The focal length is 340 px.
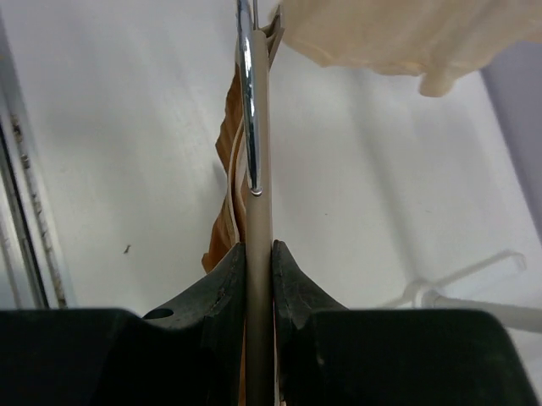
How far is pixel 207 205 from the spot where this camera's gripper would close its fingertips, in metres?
0.310

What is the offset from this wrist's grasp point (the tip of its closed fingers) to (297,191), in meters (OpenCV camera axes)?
(0.040, -0.039, 0.328)

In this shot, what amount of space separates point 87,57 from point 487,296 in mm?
679

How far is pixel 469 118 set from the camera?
0.560 m

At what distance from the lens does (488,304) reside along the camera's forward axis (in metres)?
0.382

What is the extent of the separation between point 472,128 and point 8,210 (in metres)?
0.687

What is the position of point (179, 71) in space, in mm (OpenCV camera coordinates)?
(-129, -187, 463)

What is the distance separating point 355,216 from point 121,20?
427mm

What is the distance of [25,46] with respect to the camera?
42.4cm

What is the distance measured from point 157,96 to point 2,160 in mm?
203

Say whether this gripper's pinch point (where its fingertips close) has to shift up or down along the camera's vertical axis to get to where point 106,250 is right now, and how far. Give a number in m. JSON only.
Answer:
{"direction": "down", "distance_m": 0.037}

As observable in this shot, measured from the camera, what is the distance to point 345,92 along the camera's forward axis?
0.515 metres

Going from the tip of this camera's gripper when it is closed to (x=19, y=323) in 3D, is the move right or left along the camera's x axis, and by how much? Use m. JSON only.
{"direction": "left", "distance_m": 0.020}

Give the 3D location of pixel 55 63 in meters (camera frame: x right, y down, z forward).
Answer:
(-0.282, -0.184, 0.429)

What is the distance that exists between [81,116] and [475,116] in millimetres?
608

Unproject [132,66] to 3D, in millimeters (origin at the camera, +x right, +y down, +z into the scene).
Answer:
(-190, -189, 449)

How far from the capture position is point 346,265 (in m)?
0.479

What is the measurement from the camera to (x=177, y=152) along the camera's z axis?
0.448 meters

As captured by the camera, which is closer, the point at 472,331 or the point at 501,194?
the point at 472,331

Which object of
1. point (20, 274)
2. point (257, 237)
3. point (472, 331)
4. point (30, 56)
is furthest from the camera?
point (30, 56)

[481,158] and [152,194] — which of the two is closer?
[152,194]

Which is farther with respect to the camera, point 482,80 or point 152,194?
point 482,80

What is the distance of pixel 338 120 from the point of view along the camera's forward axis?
506mm

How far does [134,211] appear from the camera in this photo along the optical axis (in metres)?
0.427

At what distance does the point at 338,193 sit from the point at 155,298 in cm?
28.7

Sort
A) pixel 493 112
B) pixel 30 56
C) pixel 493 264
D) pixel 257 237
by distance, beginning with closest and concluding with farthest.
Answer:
pixel 257 237 < pixel 30 56 < pixel 493 264 < pixel 493 112

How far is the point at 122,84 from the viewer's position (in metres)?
0.444
